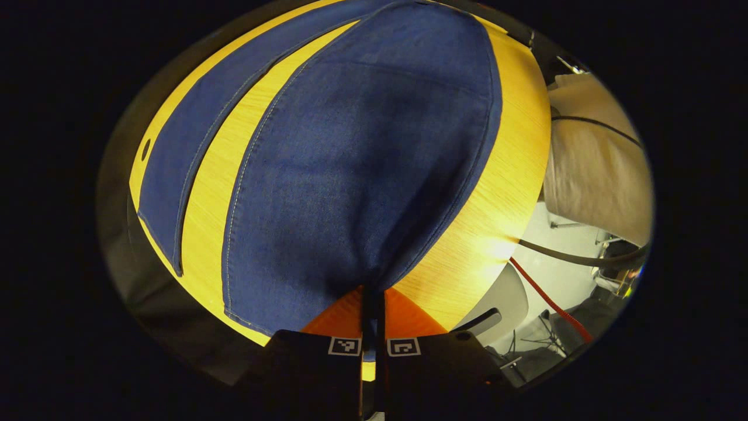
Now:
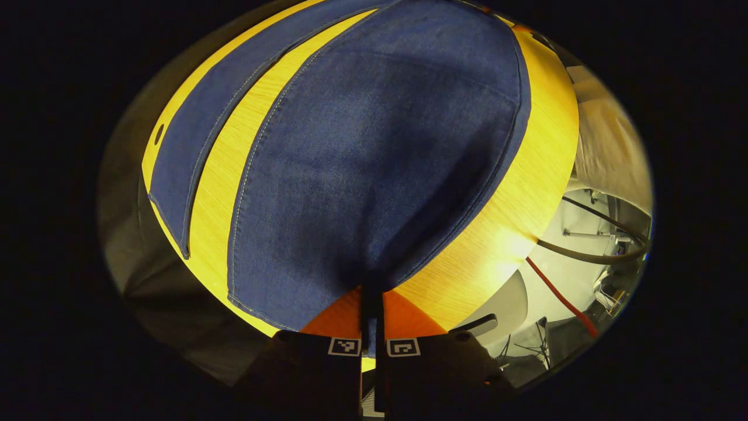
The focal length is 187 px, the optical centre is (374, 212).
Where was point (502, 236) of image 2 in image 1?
[492, 224]
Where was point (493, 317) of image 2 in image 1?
[496, 311]
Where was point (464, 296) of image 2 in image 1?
[466, 286]
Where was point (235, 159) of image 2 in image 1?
[227, 170]
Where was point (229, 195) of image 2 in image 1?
[222, 206]
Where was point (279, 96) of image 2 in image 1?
[270, 106]
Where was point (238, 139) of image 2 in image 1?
[230, 149]
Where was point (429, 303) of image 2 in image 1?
[432, 297]
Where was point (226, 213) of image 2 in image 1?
[219, 225]
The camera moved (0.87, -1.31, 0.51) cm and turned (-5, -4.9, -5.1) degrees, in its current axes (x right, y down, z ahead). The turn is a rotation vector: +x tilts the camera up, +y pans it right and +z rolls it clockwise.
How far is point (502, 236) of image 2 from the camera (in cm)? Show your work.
Match in image 1: (492, 224)
Lens distortion: too large to triangulate
Depth ~ 12.4 cm
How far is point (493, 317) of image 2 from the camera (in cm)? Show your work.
Match in image 1: (496, 311)
Lens distortion: too large to triangulate
Depth ~ 26.7 cm
